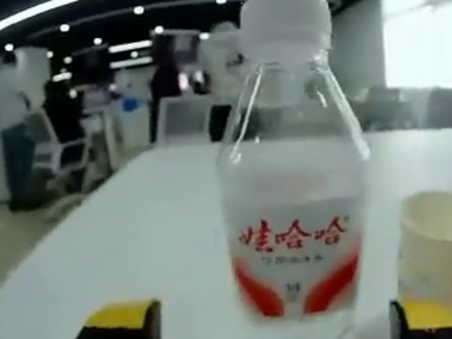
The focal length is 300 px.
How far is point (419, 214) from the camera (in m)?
0.154
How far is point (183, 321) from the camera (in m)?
0.179
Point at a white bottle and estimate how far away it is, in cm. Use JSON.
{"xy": [294, 149], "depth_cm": 8.6}
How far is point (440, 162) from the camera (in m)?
0.538
